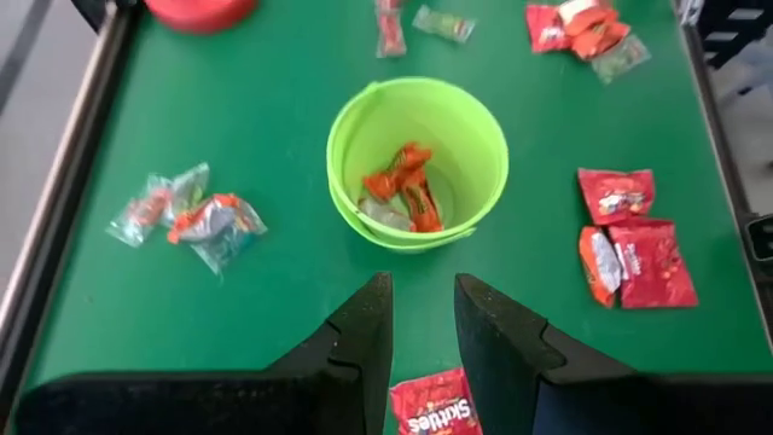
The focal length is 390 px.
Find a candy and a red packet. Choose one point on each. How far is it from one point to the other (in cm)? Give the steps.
Candy: pixel (619, 192), depth: about 41.7 cm
Red packet: pixel (656, 276), depth: about 39.5 cm
Difference across the image: about 9.0 cm
Depth difference = 41.7 - 39.5 = 2.2 cm
Total distance = sqrt(difference across the image^2 + depth difference^2) = sqrt(9.0^2 + 2.2^2) = 9.3 cm
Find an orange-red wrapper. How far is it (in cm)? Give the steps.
Pixel: (382, 183)
Opposite edges: (372, 194), (418, 147)
Apparent span = sqrt((418 - 372)^2 + (194 - 147)^2) = 66 px
Physical span: about 7.0 cm
Distance = focal length * physical span / apparent span = 390 * 7.0 / 66 = 41.4 cm
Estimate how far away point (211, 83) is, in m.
0.469
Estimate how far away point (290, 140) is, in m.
0.447
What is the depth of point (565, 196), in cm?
43.3
